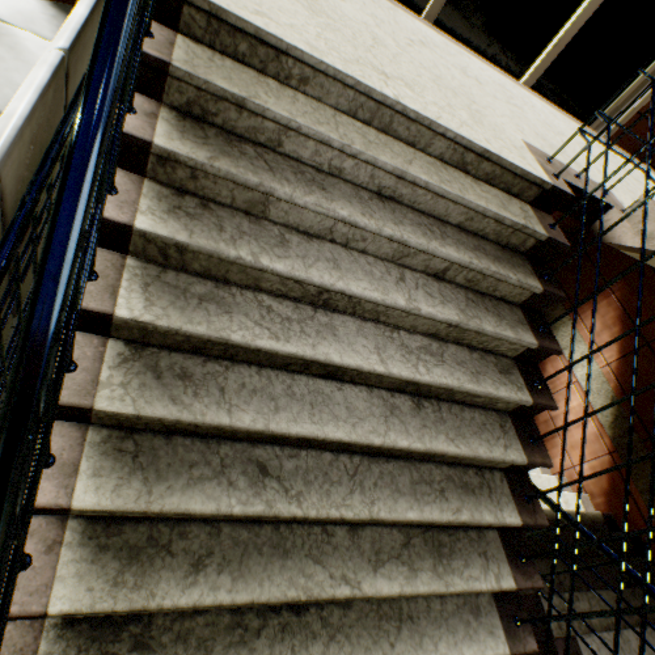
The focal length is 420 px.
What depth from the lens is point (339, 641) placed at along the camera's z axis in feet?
6.10

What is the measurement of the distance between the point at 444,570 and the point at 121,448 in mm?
1702

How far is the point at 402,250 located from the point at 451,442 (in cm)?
103

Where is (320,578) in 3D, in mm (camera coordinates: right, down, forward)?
(-36, 1108, 1809)

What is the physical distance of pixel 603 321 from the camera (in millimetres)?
5806

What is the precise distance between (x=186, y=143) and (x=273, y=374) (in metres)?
1.03

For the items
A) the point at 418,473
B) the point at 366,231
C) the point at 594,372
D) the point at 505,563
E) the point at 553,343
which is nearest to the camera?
the point at 366,231

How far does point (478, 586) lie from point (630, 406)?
1.19 meters

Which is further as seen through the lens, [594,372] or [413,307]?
[594,372]

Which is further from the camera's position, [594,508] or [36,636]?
[594,508]

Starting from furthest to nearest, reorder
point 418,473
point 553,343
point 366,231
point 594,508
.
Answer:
point 594,508
point 553,343
point 418,473
point 366,231

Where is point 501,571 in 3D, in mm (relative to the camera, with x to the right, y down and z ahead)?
(948, 1349, 2316)

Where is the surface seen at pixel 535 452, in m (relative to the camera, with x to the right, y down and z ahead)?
(1.21, 0.74, 2.51)

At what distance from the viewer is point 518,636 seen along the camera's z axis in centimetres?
233

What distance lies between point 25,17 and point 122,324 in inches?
119

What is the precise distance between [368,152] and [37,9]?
9.83ft

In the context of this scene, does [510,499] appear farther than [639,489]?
No

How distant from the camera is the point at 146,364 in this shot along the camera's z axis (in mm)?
1613

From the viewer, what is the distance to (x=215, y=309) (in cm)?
172

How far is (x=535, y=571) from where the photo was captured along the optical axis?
2.44 meters

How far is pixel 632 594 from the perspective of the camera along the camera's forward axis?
12.3 ft

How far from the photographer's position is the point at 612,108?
5.18 m

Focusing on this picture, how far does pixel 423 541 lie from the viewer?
2182 millimetres
